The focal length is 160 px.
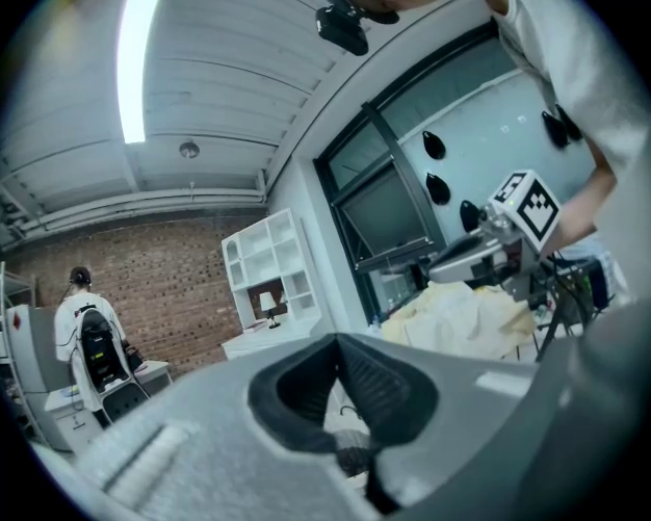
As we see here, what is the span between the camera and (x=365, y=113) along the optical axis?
1.191 meters

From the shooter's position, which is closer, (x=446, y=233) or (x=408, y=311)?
(x=408, y=311)

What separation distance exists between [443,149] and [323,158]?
1372 mm

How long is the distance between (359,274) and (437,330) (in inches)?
47.32

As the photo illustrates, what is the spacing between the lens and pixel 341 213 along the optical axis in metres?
1.707

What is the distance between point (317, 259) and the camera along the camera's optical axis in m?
1.643

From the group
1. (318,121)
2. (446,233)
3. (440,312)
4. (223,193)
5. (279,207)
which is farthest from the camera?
(279,207)

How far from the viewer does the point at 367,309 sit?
5.272 ft

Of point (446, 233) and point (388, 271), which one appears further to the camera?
point (388, 271)

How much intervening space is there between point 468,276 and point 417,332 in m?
0.416

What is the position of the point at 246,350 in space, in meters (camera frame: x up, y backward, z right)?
(-0.798, -1.206, -0.693)

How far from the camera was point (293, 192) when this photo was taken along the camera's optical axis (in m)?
1.777

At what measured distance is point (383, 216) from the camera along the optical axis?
4.857 ft

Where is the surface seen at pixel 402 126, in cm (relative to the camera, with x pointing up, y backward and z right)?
(121.6, -104.9, 69.1)

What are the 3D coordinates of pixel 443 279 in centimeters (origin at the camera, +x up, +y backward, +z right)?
(-2.6, -17.8, 15.7)

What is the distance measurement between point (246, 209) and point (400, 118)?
7.579 ft

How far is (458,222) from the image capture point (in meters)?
0.916

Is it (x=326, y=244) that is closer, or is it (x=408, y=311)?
(x=408, y=311)

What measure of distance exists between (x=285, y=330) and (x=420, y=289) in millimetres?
1308

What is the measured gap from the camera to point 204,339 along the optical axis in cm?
148.8

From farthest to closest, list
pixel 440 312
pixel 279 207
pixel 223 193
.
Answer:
pixel 279 207 > pixel 223 193 > pixel 440 312

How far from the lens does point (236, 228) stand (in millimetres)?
2068

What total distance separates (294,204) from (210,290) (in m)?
1.480
